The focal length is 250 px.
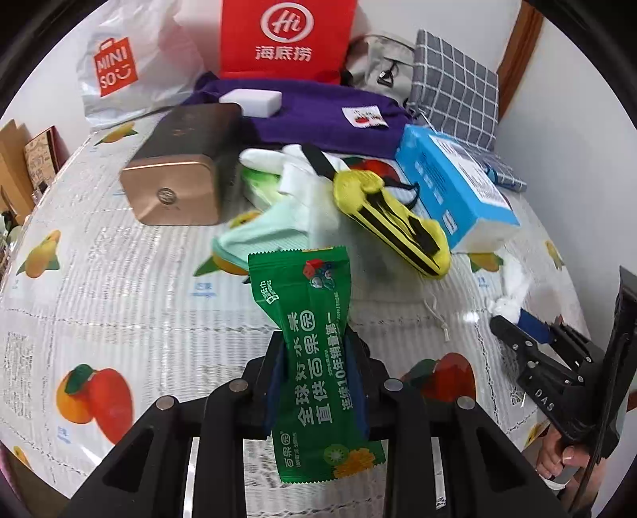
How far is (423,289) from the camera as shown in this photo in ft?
0.61

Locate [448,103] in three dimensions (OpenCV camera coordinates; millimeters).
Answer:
(257, -334, 329)

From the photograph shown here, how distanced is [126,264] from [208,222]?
0.08 m

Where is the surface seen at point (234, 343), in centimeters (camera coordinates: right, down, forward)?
(-4.9, 4.1, 14.2)

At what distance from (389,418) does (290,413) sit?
5.0 centimetres

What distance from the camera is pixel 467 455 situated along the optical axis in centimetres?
4.2

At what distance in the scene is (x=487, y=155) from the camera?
0.37m

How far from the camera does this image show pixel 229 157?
183mm

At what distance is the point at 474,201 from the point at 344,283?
154 millimetres

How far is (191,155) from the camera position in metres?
0.14

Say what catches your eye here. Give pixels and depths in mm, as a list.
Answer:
- green packet (315,358): 110 mm
- fruit-print tablecloth (119,287): 142 mm

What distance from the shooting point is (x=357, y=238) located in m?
0.17

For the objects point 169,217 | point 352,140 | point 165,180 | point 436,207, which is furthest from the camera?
point 352,140

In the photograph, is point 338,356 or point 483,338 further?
point 483,338

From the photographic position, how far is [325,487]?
0.10m

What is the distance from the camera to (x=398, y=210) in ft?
0.64

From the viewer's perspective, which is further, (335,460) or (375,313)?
(375,313)
